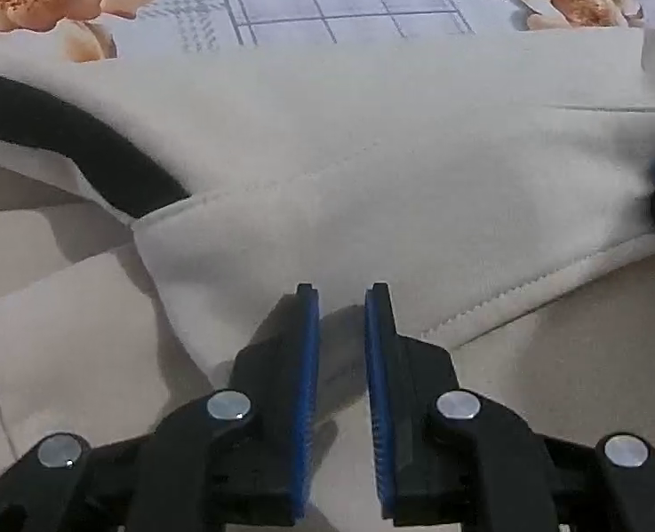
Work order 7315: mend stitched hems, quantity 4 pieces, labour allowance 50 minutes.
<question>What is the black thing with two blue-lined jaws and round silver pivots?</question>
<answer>A robotic gripper</answer>
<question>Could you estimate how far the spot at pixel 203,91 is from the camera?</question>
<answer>Roughly 13 centimeters.</answer>
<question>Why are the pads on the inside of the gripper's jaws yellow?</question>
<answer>They're blue, not yellow.</answer>
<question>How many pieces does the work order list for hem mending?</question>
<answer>The work order lists 4 pieces for hem mending.</answer>
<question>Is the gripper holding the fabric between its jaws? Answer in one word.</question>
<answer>No</answer>
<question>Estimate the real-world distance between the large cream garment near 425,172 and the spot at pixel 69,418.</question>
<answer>Roughly 10 centimeters.</answer>
